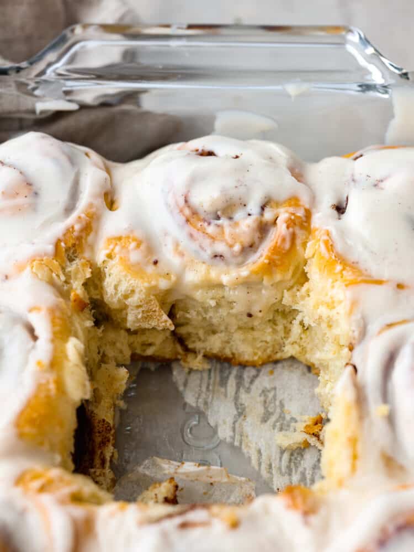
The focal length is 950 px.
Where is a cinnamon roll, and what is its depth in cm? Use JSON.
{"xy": [208, 245], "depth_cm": 34.6}
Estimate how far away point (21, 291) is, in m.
0.330
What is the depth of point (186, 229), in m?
0.349
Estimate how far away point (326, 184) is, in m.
0.366
